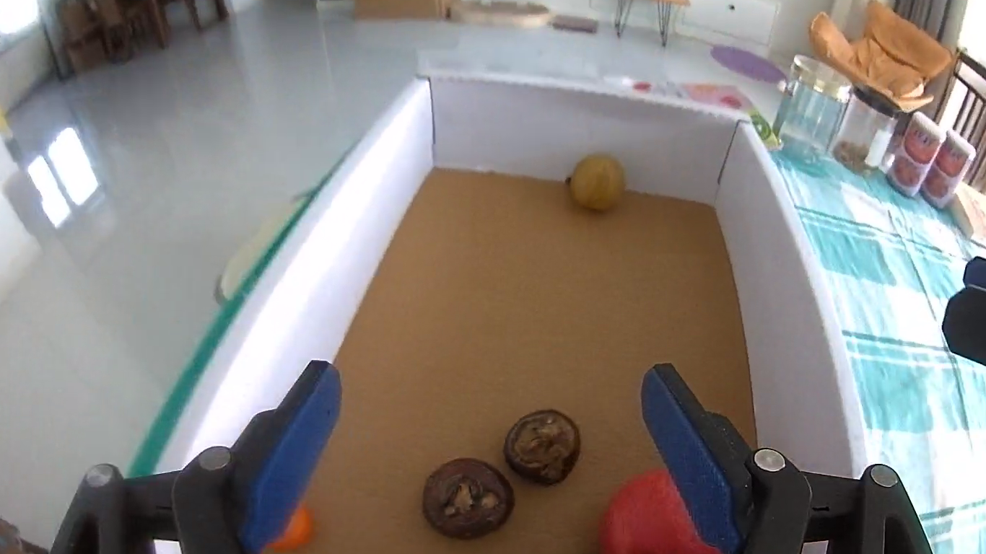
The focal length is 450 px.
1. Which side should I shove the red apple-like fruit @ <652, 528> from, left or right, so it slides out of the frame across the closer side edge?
left
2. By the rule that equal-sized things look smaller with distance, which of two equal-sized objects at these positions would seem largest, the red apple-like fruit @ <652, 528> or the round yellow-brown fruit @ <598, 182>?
the red apple-like fruit
